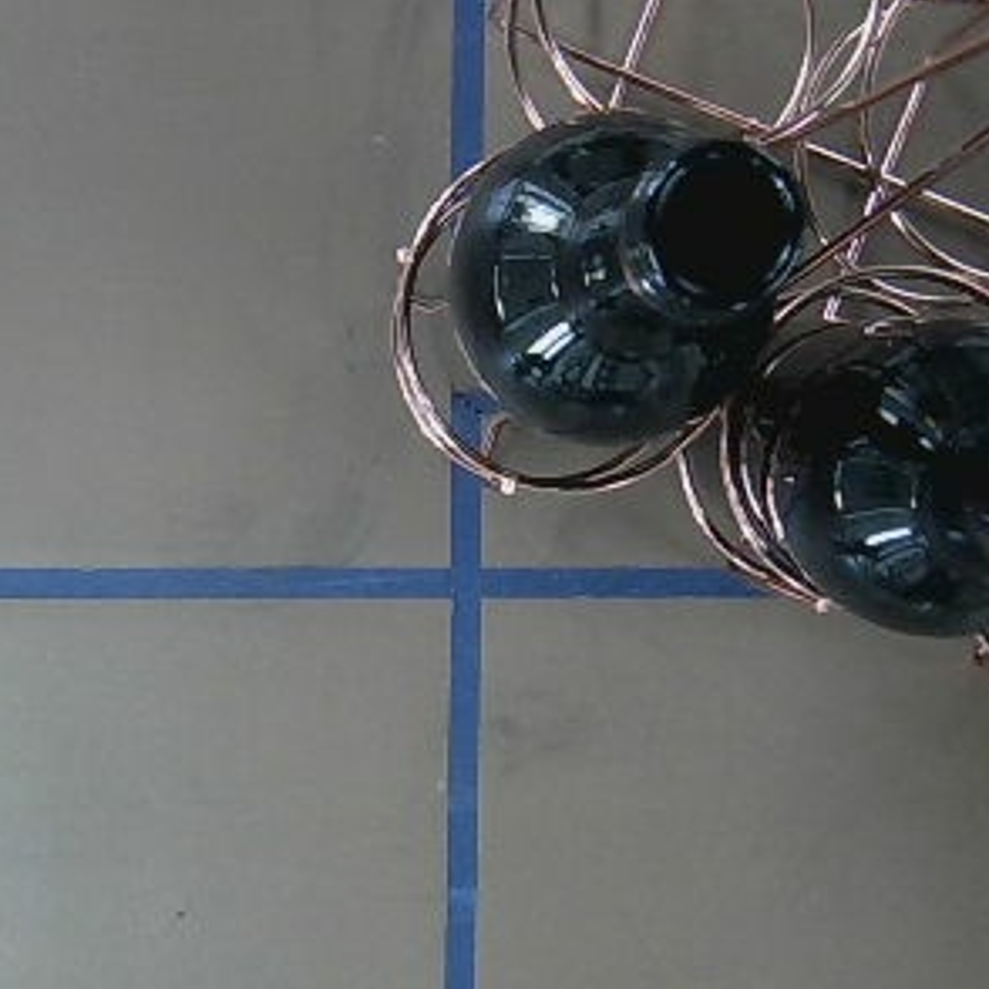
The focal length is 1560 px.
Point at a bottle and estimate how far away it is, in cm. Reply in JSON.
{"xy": [624, 247], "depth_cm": 25.1}
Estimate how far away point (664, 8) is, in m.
0.48
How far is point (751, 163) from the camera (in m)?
0.24
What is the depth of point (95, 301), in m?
0.49
